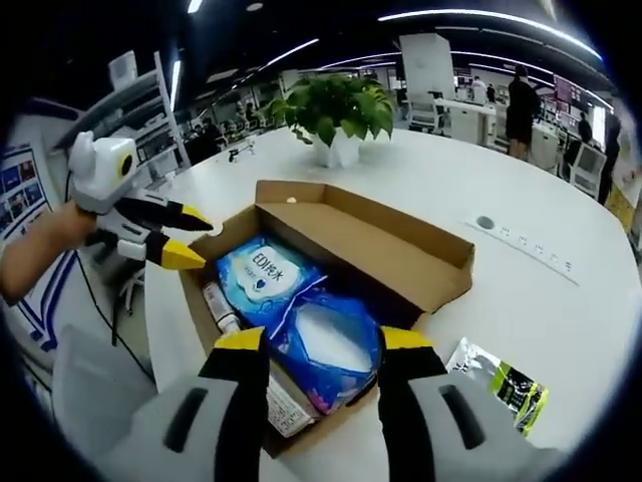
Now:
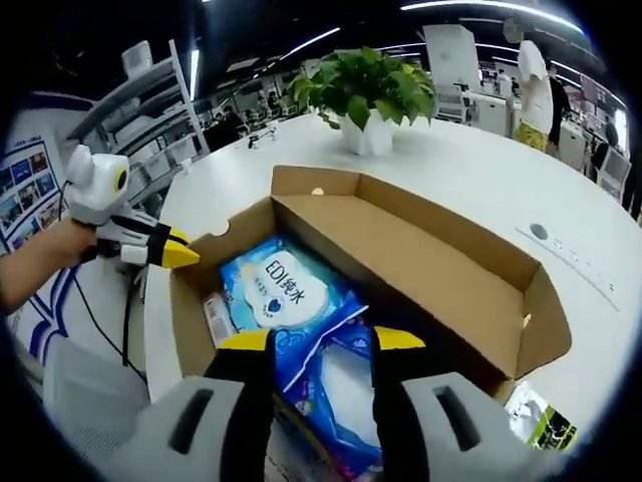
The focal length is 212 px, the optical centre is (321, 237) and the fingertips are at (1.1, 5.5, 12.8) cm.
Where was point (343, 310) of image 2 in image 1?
[309, 280]
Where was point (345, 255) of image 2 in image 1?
[315, 245]
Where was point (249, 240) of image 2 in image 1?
[238, 240]
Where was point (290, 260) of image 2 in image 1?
[271, 252]
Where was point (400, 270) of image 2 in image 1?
[359, 255]
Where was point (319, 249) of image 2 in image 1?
[294, 243]
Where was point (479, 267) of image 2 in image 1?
[423, 252]
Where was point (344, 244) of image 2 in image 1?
[314, 238]
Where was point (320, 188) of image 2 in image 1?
[293, 197]
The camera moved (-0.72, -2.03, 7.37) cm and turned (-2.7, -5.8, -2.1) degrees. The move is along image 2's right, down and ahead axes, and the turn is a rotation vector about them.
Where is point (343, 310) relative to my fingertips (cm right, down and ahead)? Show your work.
Match in image 1: (309, 280)
Lens distortion: too large to triangulate
Depth ≈ 15.5 cm
Right of the camera ≈ 1.7 cm
Down from the camera ≈ 5.6 cm
Offset = (right, down, depth) - fingertips = (1.7, 5.6, 15.5) - (1.1, 5.5, 12.8) = (0.6, 0.1, 2.7) cm
Between the fingers? no
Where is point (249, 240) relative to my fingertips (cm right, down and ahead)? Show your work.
Match in image 1: (238, 240)
Lens distortion: too large to triangulate
Depth ≈ 26.1 cm
Right of the camera ≈ -9.3 cm
Down from the camera ≈ 0.4 cm
Offset = (right, down, depth) - fingertips = (-9.3, 0.4, 26.1) - (1.1, 5.5, 12.8) = (-10.4, -5.1, 13.3) cm
Between the fingers? no
